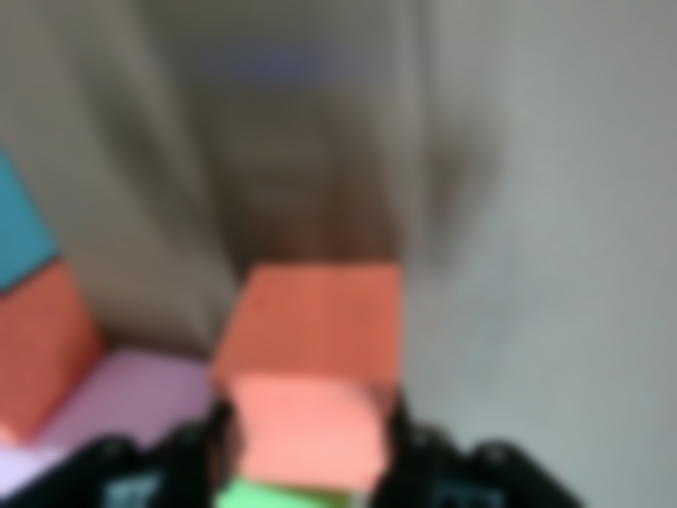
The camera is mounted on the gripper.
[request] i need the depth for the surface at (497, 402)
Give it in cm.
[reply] approx. 19.5 cm
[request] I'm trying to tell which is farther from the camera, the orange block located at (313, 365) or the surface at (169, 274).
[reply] the surface at (169, 274)
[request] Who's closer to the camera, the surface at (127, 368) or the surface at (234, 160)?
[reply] the surface at (234, 160)
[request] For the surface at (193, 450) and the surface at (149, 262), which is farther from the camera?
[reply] the surface at (149, 262)
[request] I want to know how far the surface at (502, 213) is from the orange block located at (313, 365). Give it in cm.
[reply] approx. 8.4 cm
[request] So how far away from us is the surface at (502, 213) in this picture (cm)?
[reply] approx. 14.5 cm
